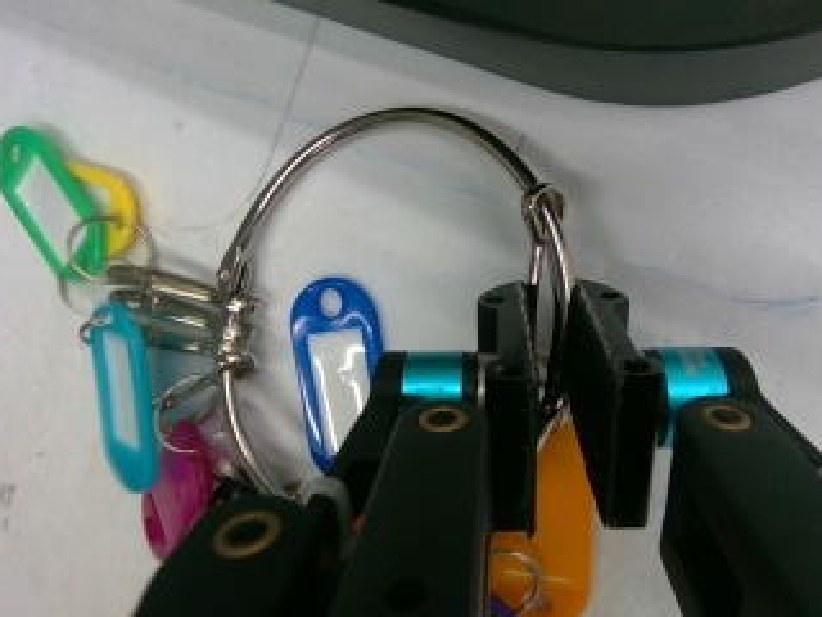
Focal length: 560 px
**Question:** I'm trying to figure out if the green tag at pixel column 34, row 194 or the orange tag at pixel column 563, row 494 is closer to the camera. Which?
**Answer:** The orange tag.

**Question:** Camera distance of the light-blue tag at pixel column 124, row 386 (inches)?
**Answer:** 5.4 in.

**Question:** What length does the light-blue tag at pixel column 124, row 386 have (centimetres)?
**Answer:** 4.8 cm.

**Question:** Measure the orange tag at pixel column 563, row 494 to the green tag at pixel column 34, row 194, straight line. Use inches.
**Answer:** 6.5 in.

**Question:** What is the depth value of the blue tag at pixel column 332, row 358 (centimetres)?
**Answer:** 13.1 cm.

